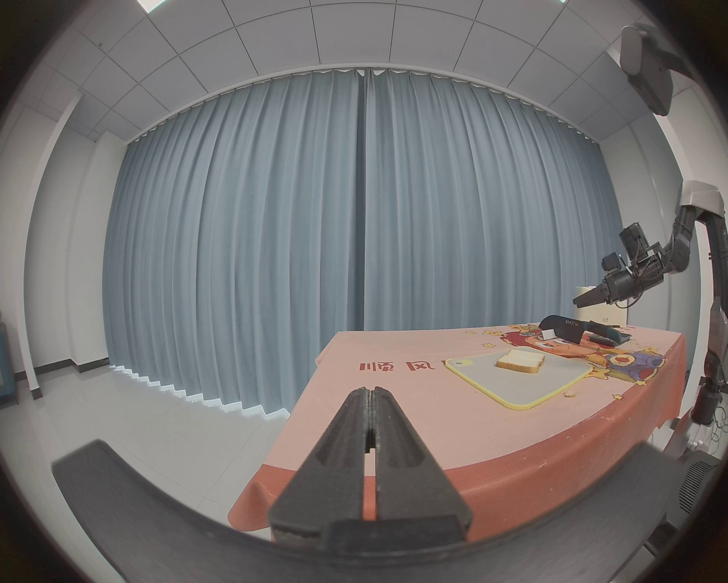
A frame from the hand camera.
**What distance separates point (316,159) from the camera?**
1166 mm

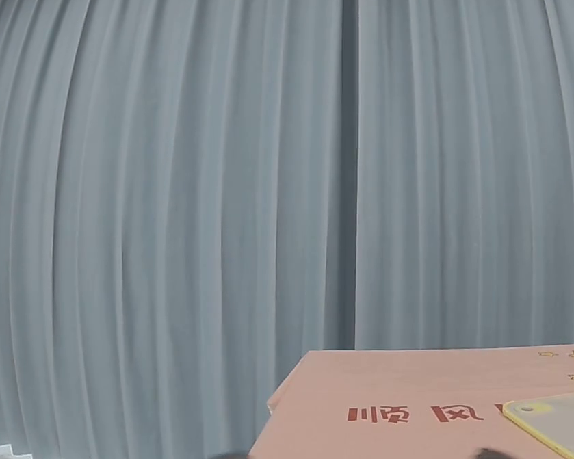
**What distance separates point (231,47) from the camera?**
1306 mm

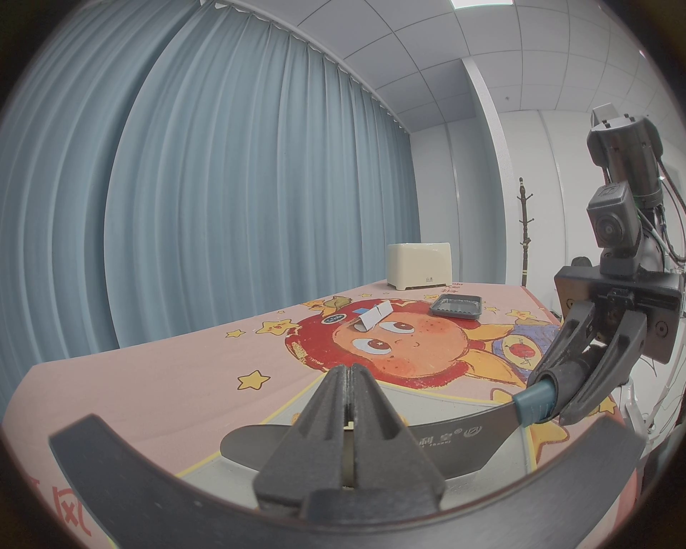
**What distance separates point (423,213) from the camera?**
2659 mm

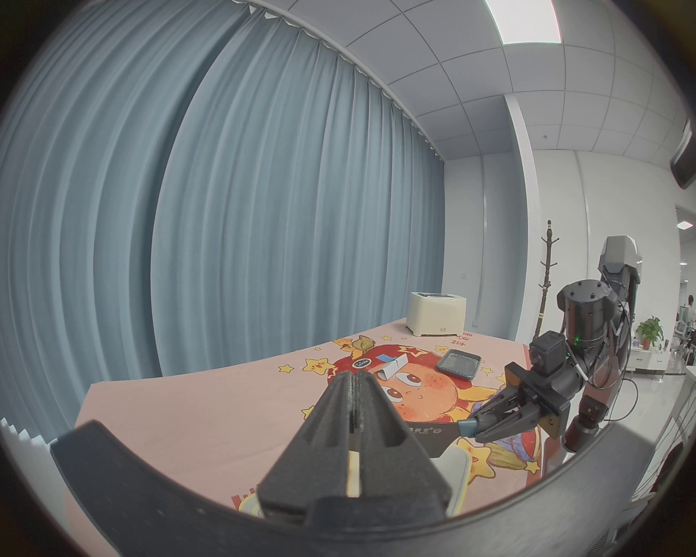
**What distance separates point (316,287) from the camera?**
1157 mm

